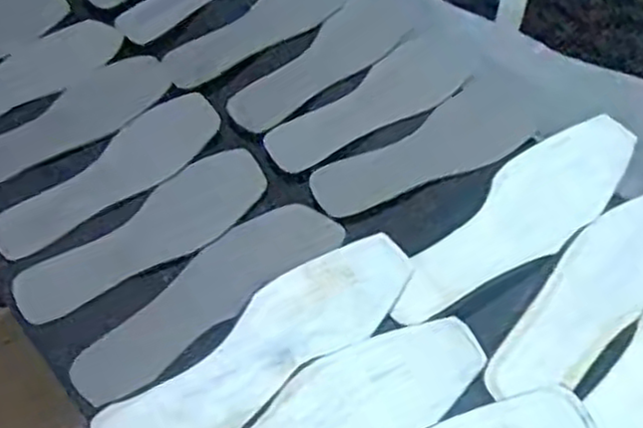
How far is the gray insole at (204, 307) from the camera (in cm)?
59.6
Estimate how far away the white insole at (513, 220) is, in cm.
62.1
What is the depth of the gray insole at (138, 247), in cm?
63.4
